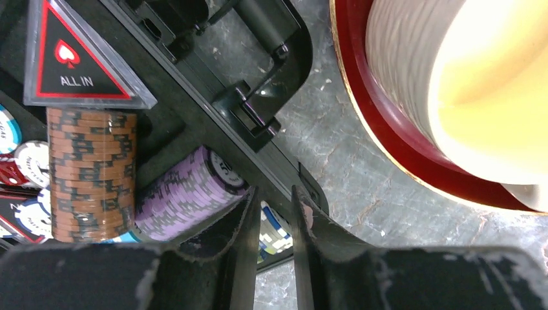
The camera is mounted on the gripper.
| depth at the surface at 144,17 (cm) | 12.2 |
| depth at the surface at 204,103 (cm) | 14.1 |
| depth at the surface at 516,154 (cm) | 11.4 |
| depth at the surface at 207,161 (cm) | 15.2 |
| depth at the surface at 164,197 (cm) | 16.2 |
